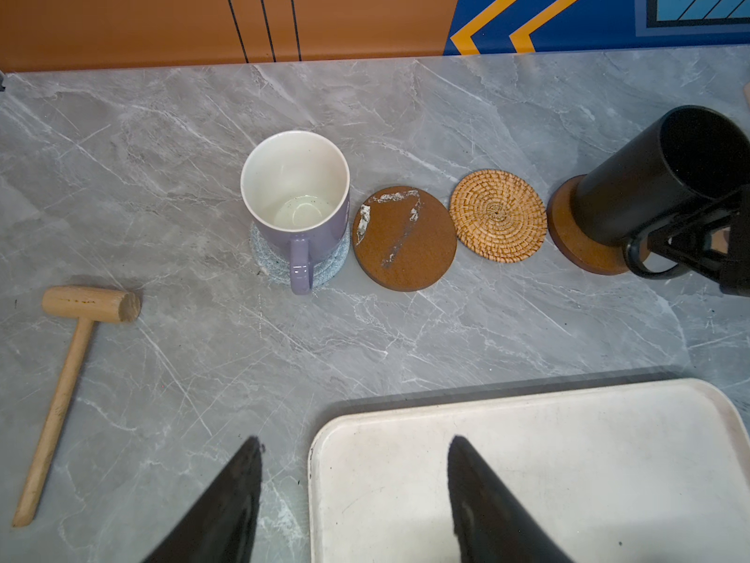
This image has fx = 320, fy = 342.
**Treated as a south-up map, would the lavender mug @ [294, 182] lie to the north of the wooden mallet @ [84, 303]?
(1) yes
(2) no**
(2)

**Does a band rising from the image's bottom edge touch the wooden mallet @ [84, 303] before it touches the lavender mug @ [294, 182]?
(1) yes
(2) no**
(1)

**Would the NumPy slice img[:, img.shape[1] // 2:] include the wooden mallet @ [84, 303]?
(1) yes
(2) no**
(2)

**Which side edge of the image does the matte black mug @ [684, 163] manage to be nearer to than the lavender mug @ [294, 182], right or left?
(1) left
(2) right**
(2)

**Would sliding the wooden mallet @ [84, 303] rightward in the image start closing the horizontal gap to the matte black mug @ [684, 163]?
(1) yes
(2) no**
(1)

